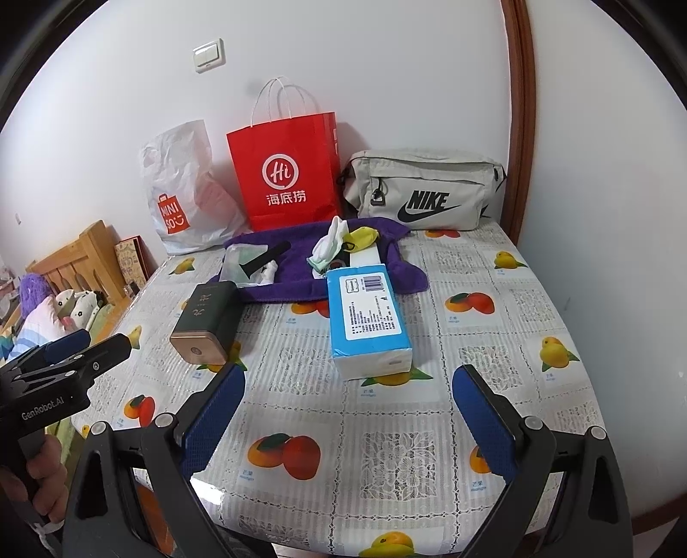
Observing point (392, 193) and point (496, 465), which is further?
point (392, 193)

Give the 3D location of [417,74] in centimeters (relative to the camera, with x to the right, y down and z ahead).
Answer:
(16.6, -53.2, 46.9)

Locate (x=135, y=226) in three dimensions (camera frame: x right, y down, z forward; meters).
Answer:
(-0.806, -0.246, 0.735)

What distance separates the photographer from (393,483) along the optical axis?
215 millimetres

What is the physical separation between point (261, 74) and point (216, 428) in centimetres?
73.0

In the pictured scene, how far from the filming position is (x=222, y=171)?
63.6cm

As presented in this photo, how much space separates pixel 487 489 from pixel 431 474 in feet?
0.219

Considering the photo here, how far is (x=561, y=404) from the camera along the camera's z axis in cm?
23.6

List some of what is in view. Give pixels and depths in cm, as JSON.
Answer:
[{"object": "beige fabric waist bag", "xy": [423, 191], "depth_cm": 52.6}]

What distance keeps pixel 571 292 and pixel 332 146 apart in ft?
2.110

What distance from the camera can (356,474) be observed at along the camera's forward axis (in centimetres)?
22.7

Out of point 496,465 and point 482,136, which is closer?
point 496,465

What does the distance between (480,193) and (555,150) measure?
245mm

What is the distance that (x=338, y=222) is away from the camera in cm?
44.8

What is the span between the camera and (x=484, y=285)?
0.426 meters

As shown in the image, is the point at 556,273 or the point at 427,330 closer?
the point at 427,330

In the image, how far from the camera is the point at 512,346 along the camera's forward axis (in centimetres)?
32.4

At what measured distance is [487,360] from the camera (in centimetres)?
31.4
